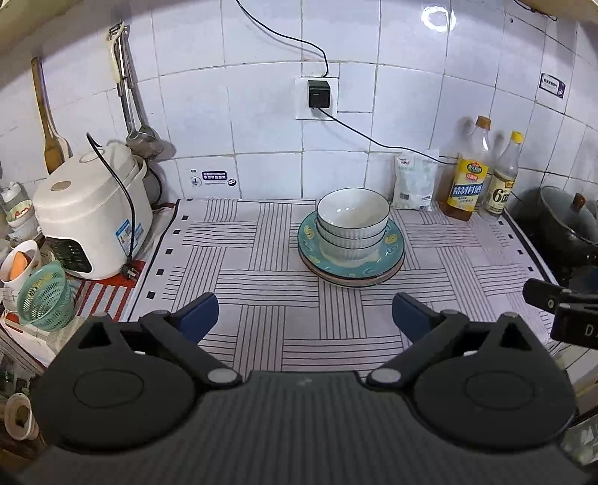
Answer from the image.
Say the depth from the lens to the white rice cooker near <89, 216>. 38.0 cm
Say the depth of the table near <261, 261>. 53.5 cm
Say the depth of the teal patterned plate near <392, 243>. 52.1 cm
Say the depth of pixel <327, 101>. 46.2 cm
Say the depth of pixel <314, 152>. 61.4 cm
